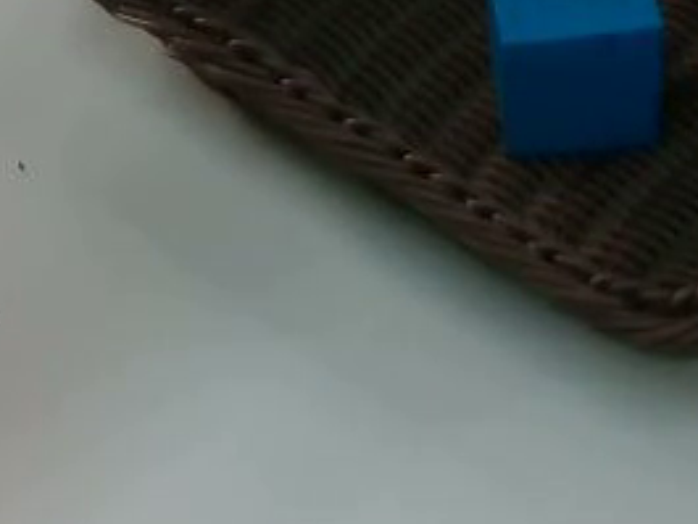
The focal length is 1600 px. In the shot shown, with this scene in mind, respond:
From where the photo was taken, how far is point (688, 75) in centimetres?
53.1

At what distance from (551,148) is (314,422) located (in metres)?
0.12

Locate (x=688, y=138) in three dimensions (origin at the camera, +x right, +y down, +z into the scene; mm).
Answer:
(109, -40, 512)

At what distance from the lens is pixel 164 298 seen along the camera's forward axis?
504 millimetres

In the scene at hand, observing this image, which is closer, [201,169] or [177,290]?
[177,290]

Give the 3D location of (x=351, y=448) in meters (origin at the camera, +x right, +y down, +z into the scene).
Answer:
(0.001, 0.054, 0.461)

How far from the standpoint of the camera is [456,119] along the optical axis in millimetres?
527

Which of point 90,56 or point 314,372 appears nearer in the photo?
point 314,372

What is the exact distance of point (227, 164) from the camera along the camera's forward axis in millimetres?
539

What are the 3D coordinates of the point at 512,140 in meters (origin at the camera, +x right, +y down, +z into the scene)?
(0.052, -0.038, 0.506)

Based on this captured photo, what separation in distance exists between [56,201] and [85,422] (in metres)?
0.09

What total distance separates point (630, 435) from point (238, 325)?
124 mm

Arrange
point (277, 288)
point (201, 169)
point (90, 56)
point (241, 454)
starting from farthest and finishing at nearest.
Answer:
point (90, 56), point (201, 169), point (277, 288), point (241, 454)

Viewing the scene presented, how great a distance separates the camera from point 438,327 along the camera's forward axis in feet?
1.60

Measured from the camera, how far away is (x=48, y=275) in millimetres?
515

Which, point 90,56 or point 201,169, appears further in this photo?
point 90,56

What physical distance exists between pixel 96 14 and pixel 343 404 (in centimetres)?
20.3

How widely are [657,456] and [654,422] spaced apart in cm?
1.1

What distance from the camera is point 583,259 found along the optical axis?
0.42 metres

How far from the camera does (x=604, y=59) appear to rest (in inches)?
18.94

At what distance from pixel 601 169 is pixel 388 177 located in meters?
0.08

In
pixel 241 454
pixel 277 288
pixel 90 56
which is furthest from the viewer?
pixel 90 56

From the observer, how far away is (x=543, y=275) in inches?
16.70
